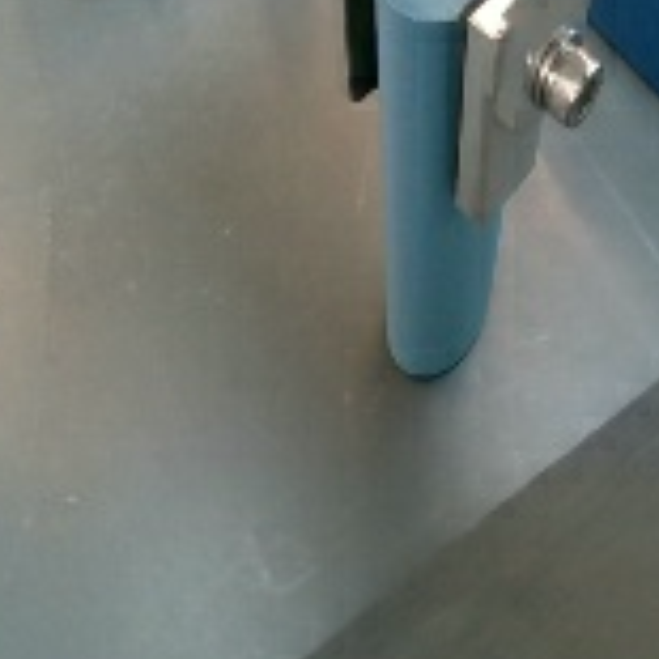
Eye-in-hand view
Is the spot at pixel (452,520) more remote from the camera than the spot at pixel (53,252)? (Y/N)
N
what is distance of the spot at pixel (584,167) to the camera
approx. 21.9 centimetres
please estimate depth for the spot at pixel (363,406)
approx. 19.5 centimetres
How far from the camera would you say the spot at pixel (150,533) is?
approx. 18.7 centimetres
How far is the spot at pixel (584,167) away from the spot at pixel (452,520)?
approx. 10.4 centimetres
